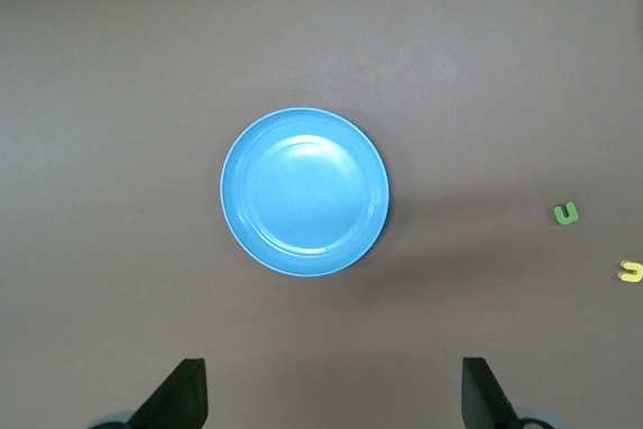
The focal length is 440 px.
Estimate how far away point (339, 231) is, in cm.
52.8
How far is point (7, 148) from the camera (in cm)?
55.5
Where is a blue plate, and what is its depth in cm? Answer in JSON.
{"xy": [304, 192], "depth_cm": 52.4}
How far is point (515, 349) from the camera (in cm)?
54.0
